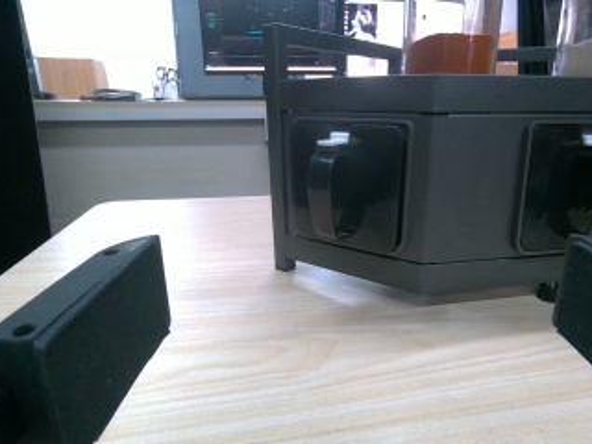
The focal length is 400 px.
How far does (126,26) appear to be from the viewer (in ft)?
7.78

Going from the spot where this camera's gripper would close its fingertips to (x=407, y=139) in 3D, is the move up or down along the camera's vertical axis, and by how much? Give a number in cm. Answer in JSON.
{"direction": "up", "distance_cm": 4.6}

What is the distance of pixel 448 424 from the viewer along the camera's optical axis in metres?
0.14

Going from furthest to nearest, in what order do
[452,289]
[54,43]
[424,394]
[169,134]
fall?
[54,43], [169,134], [452,289], [424,394]

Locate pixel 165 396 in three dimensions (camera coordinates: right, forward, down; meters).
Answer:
(-0.048, 0.152, 0.065)

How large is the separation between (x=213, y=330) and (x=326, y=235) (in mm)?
72

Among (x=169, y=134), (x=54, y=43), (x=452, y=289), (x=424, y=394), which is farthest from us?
(x=54, y=43)

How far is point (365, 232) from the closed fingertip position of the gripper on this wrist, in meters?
0.10

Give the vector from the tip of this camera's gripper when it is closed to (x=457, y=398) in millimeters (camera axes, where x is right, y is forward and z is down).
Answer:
(44, 36, 60)

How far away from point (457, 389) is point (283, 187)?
5.60 inches

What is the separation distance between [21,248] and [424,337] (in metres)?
1.39

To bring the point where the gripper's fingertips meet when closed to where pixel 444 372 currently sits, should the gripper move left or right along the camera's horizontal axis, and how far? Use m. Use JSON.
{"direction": "right", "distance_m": 0.044}

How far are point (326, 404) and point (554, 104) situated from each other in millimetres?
175

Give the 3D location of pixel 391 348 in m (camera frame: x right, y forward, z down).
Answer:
(0.043, 0.180, 0.058)

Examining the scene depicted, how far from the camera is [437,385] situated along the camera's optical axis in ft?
0.51

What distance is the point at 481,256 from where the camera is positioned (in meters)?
0.21

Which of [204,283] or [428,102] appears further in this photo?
[204,283]

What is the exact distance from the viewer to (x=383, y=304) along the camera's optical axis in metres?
0.22

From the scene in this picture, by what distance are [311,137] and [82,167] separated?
5.186ft

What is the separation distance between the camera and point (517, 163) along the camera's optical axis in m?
0.20

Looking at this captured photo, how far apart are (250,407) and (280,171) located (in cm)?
13.6

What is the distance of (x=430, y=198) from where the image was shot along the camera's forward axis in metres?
0.19

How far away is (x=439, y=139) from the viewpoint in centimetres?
18.3

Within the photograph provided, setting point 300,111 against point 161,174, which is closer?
point 300,111

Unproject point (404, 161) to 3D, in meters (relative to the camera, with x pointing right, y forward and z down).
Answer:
(0.052, 0.189, -0.029)

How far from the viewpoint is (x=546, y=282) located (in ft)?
0.72

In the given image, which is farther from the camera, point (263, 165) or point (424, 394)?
point (263, 165)
